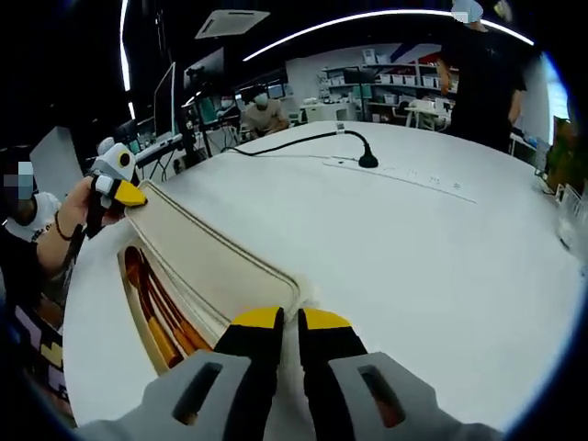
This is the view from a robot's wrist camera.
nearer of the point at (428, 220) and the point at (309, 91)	The point at (428, 220).
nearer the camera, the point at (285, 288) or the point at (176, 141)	The point at (285, 288).
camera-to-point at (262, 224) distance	22.9 cm.
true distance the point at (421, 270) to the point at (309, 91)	565.6 cm.
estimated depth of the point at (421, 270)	13.4 cm.
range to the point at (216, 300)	12.7 cm.
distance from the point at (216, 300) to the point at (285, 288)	5.2 cm.
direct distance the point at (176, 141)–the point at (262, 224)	45.4 cm.
